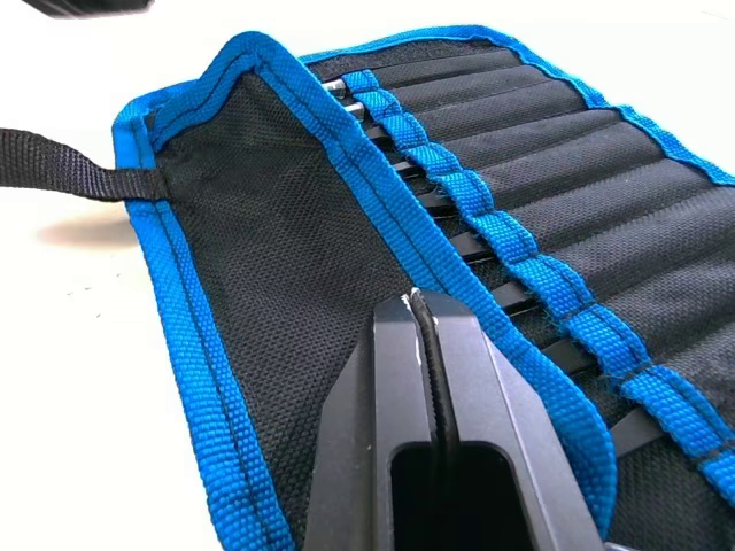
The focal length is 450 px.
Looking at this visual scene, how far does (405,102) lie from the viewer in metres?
0.156

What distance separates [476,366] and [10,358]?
10.4cm

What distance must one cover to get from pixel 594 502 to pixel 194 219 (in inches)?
4.44

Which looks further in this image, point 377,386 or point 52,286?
point 52,286

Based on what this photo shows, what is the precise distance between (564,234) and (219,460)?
98 millimetres

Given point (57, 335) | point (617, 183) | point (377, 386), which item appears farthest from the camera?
point (617, 183)

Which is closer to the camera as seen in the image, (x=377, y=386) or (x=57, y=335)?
(x=377, y=386)

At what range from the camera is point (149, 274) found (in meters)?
0.112

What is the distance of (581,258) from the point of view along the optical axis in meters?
0.111

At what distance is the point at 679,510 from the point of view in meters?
0.079

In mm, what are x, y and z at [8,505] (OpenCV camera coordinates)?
(-67, 44, 82)

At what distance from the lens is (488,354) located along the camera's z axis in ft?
0.229

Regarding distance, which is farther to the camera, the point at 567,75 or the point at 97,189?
the point at 567,75

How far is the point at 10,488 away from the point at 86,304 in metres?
0.042

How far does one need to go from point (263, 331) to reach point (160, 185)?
59 mm

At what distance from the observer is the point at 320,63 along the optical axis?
157 mm

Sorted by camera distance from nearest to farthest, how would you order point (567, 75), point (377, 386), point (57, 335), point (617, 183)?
point (377, 386) → point (57, 335) → point (617, 183) → point (567, 75)

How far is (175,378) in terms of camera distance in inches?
3.71

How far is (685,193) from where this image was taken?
13.4 centimetres

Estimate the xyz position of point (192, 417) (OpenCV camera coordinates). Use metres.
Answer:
(-0.035, 0.029, 0.088)

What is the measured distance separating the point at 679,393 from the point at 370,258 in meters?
0.073

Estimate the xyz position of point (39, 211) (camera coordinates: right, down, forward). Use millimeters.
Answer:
(-94, -17, 126)

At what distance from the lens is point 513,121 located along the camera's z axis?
0.522 feet
